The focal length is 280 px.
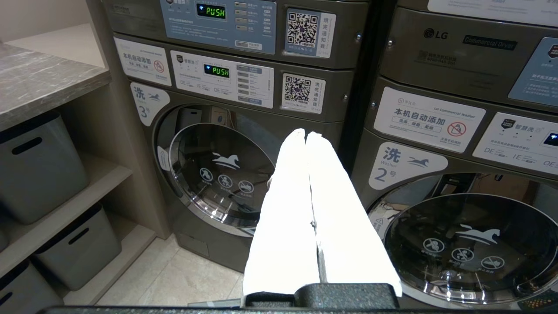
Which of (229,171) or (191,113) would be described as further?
(229,171)

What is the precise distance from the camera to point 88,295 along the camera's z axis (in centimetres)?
115.9

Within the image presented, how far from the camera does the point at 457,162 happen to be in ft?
2.012

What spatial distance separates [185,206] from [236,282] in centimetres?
41.2

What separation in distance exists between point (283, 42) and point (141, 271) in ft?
3.899

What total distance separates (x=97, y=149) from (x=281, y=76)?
0.912m

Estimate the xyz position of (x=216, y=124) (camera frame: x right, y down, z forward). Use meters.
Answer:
(-0.178, -0.100, 0.828)

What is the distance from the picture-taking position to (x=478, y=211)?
680 millimetres

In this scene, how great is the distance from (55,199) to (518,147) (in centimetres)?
132.9

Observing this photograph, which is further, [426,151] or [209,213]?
[209,213]

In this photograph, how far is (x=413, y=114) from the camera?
59.4 centimetres

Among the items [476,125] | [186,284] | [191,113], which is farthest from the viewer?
[186,284]

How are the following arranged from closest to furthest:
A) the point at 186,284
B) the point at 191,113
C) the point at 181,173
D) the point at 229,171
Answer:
1. the point at 191,113
2. the point at 229,171
3. the point at 181,173
4. the point at 186,284

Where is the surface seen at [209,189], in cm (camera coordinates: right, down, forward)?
(-25.1, 11.3, 104.4)

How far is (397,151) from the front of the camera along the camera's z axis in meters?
0.658

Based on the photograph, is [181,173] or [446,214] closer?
[446,214]

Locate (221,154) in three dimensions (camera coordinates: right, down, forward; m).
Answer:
(-0.178, -0.016, 0.910)

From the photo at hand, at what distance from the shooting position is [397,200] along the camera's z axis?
2.440 ft

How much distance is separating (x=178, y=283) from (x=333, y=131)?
0.993 meters

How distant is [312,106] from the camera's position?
0.683 meters

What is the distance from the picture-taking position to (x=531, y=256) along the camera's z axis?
700 millimetres

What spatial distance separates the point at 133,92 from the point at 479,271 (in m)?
1.135

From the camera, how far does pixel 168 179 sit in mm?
1081
